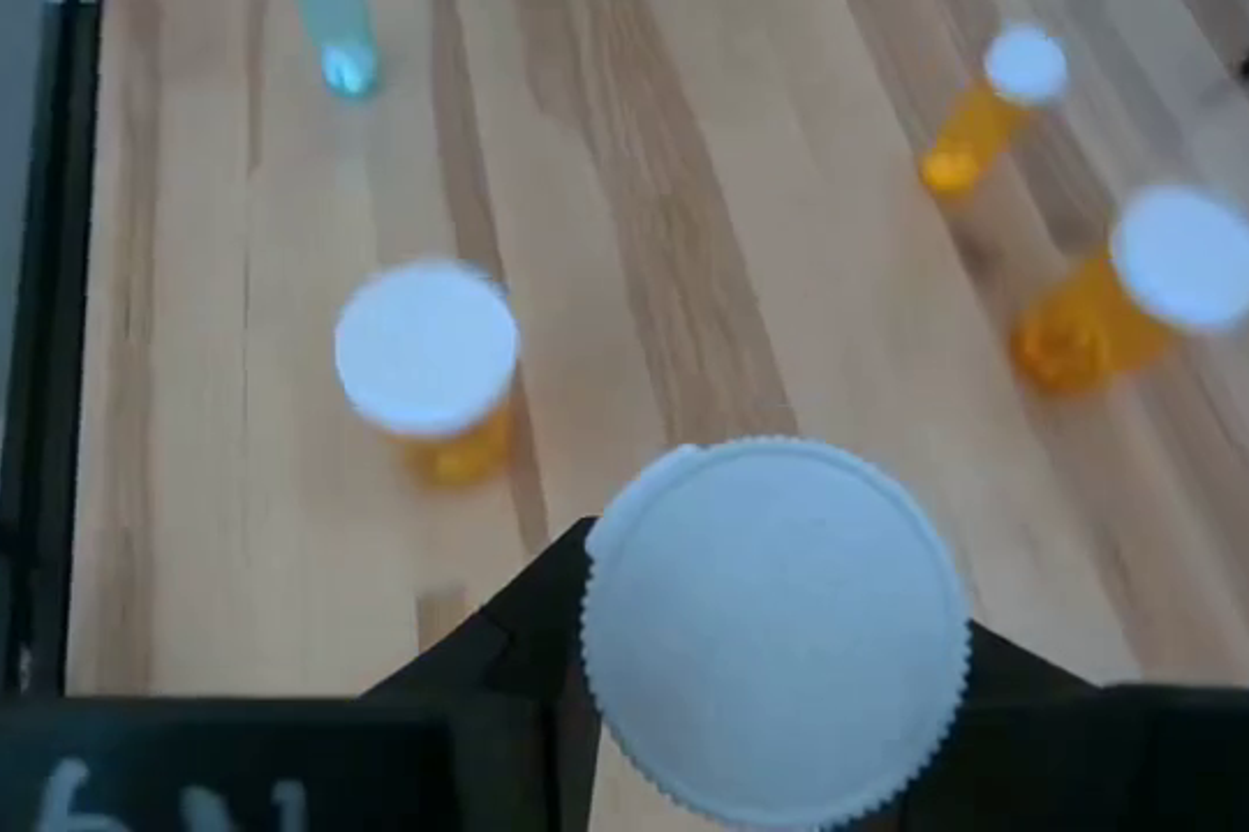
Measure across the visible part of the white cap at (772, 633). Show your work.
Actual size: about 2.8 cm
Endpoints: (584, 633), (965, 633)
Size in pixels = 965 - 584 = 381 px
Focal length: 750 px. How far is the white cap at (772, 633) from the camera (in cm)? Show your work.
Distance = focal length * actual size / size in pixels = 750 * 2.8 / 381 = 5.5 cm
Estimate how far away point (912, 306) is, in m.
0.283
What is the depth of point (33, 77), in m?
0.287
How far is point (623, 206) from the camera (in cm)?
28.9
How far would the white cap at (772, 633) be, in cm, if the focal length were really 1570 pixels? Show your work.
Distance = focal length * actual size / size in pixels = 1570 * 2.8 / 381 = 11.5 cm
